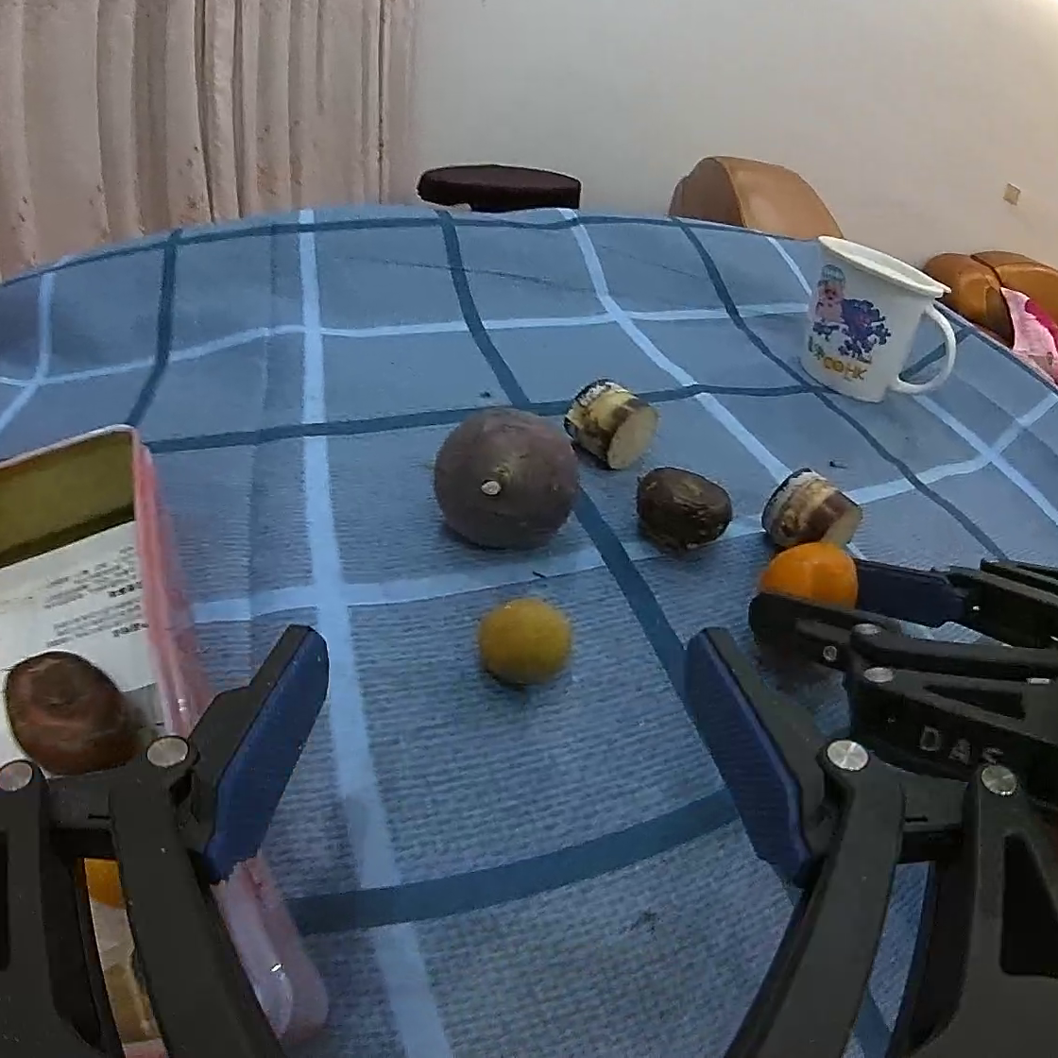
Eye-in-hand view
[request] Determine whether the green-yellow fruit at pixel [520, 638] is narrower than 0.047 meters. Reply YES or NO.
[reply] YES
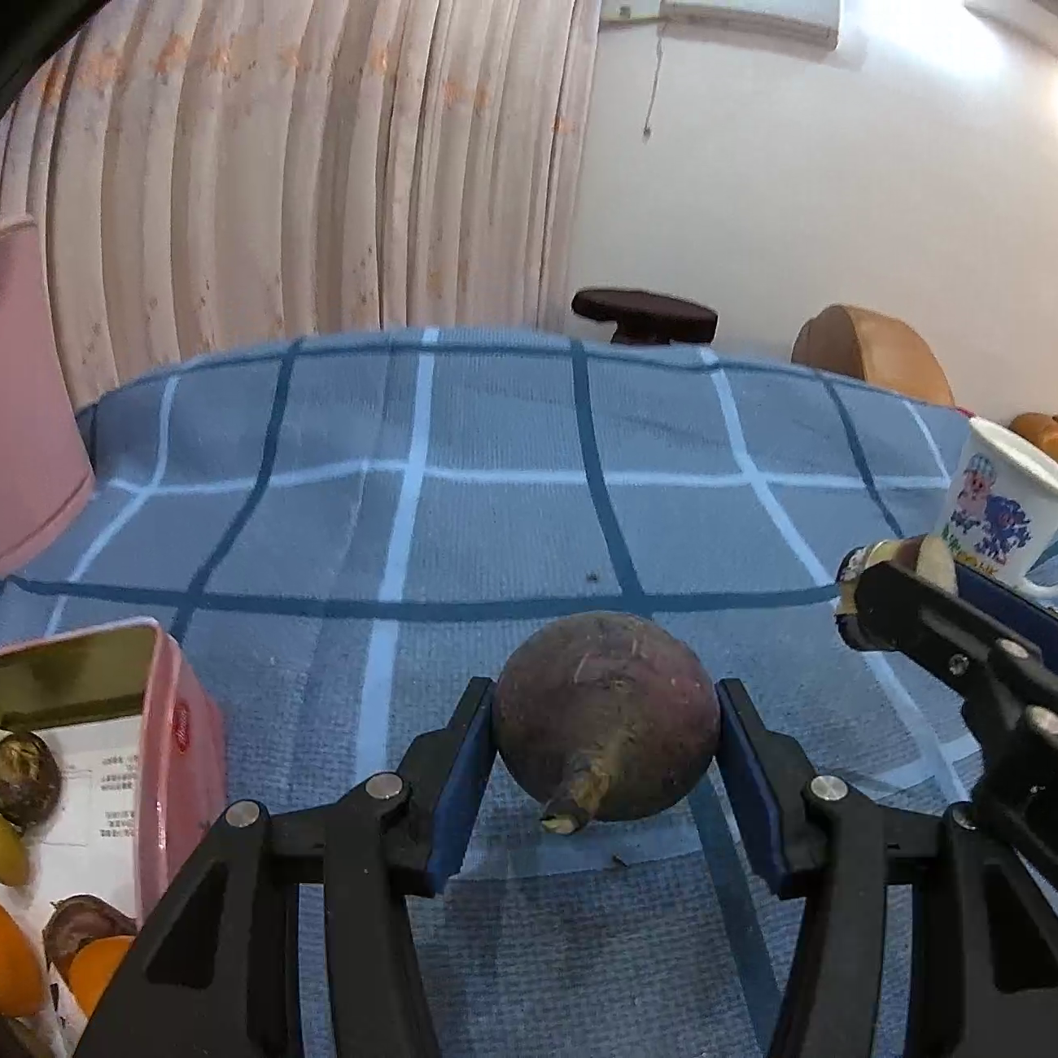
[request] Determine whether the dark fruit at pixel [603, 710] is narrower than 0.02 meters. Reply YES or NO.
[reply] NO
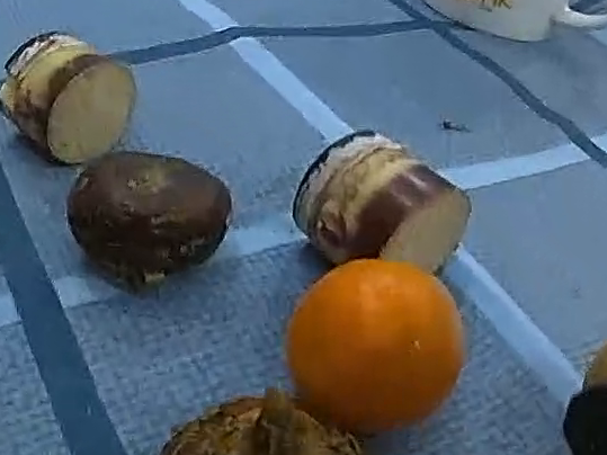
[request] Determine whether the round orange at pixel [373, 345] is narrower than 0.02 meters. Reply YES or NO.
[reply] NO
